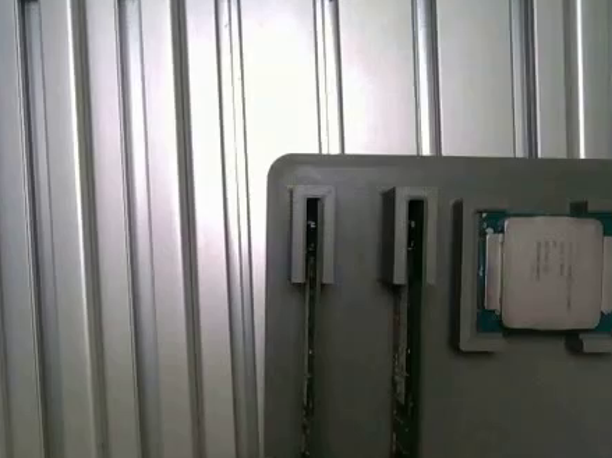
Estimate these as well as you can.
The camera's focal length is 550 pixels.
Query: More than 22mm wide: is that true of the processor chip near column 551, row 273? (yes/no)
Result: yes
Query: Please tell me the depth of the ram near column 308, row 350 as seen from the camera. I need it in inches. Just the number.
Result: 8.2
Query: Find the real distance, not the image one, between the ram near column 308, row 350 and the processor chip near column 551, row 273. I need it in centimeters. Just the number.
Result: 9.4
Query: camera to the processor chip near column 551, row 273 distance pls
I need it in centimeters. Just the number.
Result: 20.2
